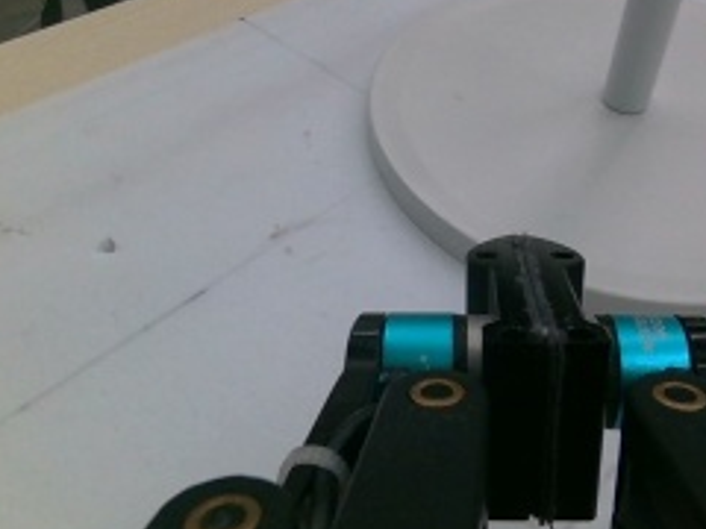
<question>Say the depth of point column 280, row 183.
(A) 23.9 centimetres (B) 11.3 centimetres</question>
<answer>A</answer>
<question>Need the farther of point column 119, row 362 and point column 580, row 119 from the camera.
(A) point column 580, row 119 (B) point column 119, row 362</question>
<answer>A</answer>
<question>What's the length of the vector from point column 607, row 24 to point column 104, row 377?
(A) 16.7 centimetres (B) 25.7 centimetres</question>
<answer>B</answer>
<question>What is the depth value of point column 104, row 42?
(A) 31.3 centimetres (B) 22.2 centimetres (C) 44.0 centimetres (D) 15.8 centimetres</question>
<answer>A</answer>
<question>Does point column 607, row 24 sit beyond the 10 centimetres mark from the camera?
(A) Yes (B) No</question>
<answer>A</answer>
